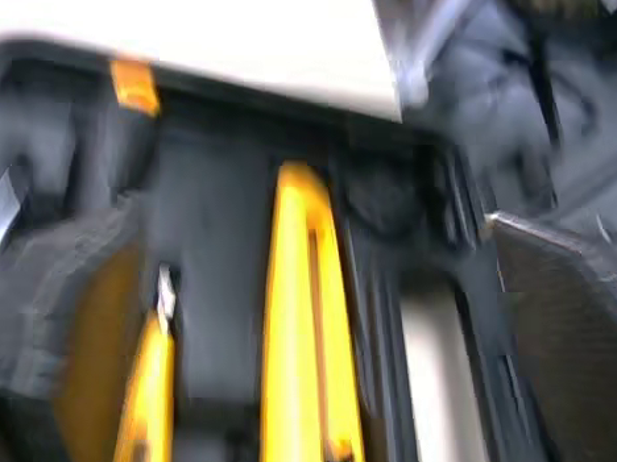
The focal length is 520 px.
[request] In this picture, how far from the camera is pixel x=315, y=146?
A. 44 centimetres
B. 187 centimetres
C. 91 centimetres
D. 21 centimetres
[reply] D
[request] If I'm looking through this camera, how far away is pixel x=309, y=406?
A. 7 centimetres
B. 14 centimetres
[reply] B
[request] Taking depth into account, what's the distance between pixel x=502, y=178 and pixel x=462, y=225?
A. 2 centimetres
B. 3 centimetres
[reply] B
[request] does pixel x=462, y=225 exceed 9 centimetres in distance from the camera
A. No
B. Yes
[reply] B
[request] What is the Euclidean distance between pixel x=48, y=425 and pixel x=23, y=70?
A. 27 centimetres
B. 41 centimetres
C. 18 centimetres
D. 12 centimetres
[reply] C
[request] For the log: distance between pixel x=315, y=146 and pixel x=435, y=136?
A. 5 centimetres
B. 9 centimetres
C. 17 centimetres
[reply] A
